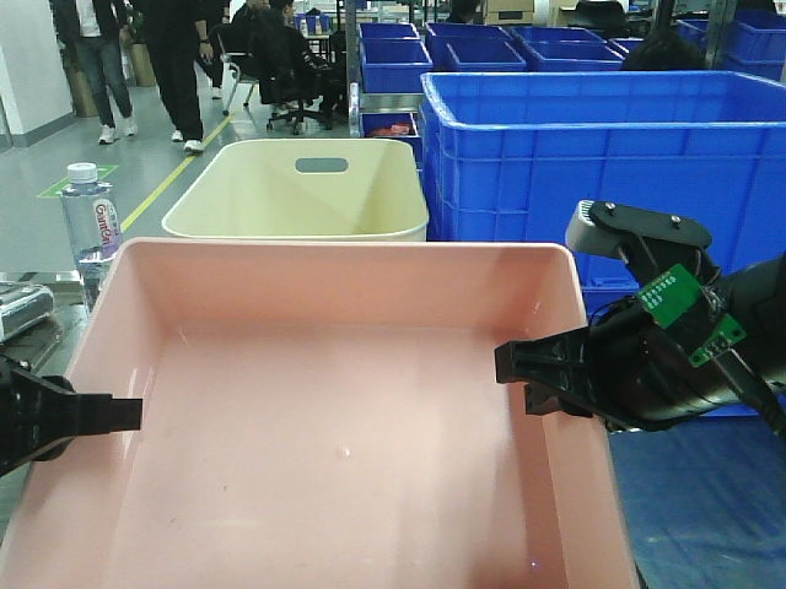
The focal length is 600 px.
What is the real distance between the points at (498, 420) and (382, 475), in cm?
9.7
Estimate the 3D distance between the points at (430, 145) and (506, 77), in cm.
24.1
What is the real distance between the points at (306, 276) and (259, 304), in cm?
5.5
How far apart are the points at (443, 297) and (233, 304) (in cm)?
16.7
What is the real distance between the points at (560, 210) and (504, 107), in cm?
30.6
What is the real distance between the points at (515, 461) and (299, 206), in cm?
56.7
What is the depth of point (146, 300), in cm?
45.7
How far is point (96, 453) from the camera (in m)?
0.38
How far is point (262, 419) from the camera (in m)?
0.46
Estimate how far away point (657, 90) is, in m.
0.81
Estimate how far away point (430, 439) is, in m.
0.44
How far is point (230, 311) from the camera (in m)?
0.49
